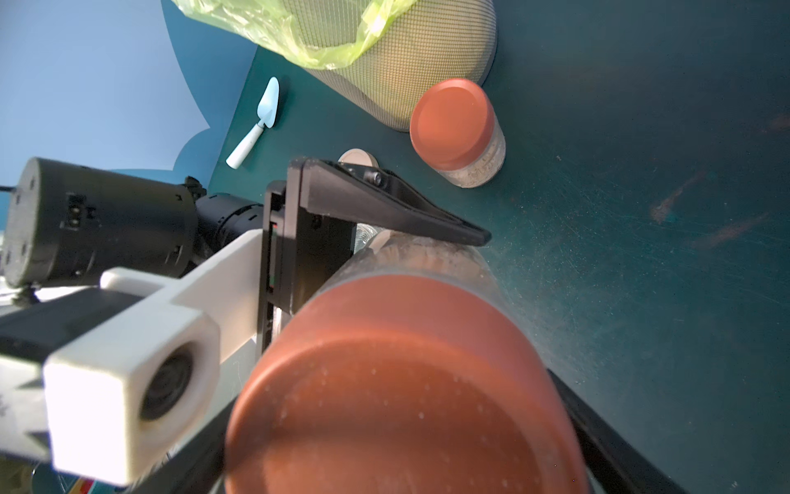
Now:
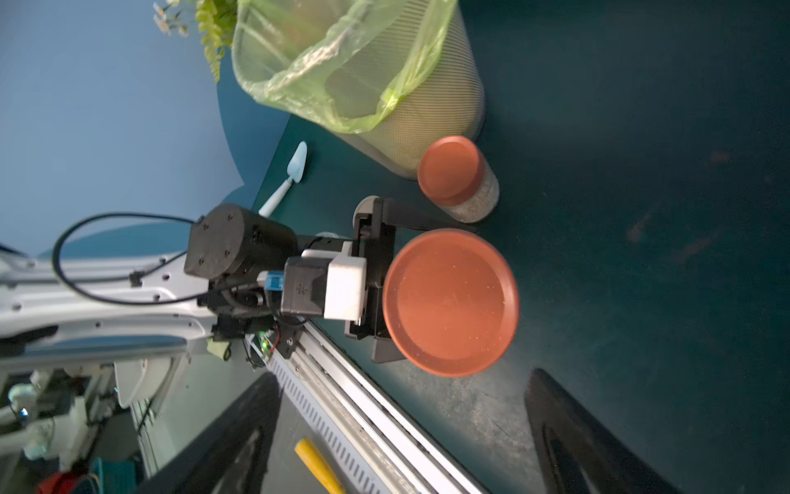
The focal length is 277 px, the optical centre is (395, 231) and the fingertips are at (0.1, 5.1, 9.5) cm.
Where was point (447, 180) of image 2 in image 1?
[445, 137]
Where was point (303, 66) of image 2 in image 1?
out of view
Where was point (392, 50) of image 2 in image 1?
out of view
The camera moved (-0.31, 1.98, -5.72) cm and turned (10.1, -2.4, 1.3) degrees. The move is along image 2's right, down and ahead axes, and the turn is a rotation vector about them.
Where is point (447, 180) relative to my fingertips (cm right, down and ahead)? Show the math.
Match in image 1: (445, 137)
Lens distortion: small
Corrected for the turn = (445, 137) rotated by (-10.1, 2.4, -1.3) degrees = (453, 187)
Disparity in y = 187 - 180 = 7 px, too small to triangulate
Depth: about 33.5 cm
Right of the camera: about 6.2 cm
Down from the camera: about -5.8 cm
From the fingertips = (right, down, depth) - fingertips = (6.2, -5.8, 33.5) - (0.1, 5.1, 9.5) = (6.1, -10.9, 24.0) cm
If I closed now, would that point be between the fingertips? no
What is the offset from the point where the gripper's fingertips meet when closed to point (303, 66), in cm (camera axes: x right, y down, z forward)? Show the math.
Match in image 1: out of view, so can't triangulate
Depth: about 23.3 cm
Right of the camera: about -7.8 cm
Down from the camera: about -12.9 cm
From the fingertips = (right, down, depth) - fingertips = (-7.8, -12.9, 23.3) - (0.1, 5.1, 9.5) = (-7.9, -18.0, 13.8) cm
If I closed now, would that point be between the fingertips? no
